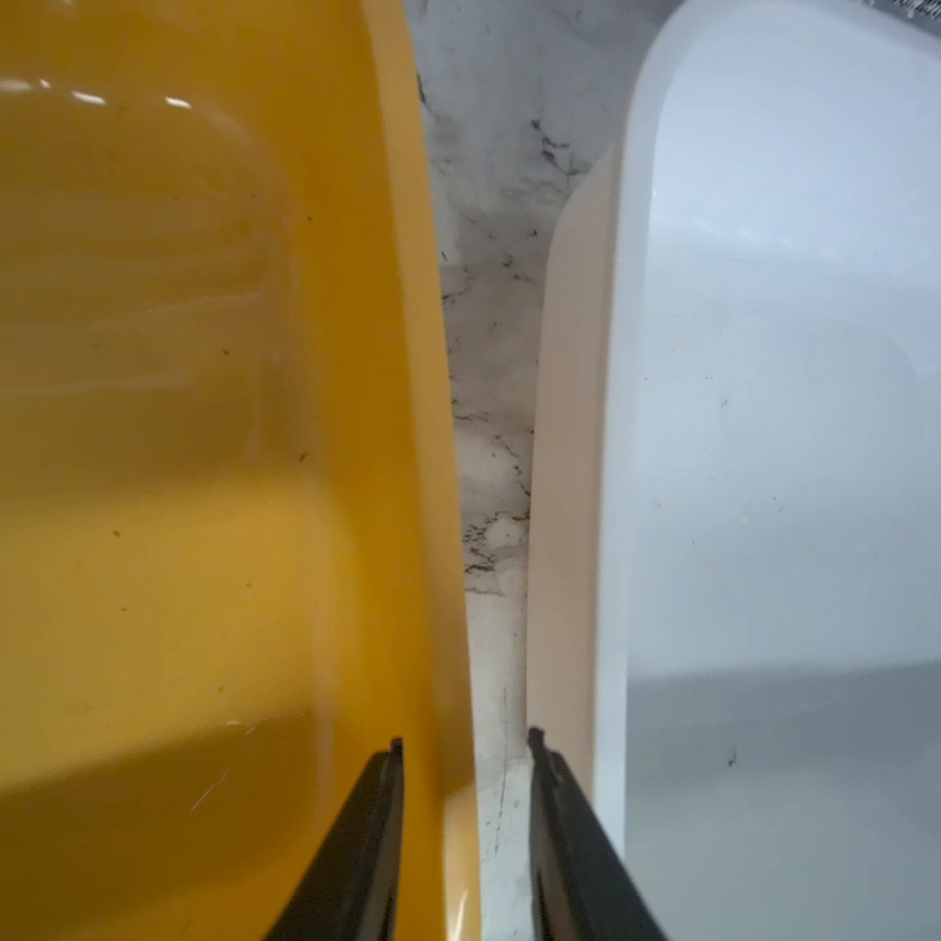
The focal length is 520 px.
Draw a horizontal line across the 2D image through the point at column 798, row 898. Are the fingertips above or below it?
In the 2D image, the fingertips are above the point at column 798, row 898.

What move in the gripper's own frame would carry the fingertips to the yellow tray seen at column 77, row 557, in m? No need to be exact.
Looks like 0.10 metres left, 0.01 metres up and 0.05 metres forward.

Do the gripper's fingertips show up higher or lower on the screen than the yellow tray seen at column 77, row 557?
In the photo, the gripper's fingertips appear lower than the yellow tray seen at column 77, row 557.

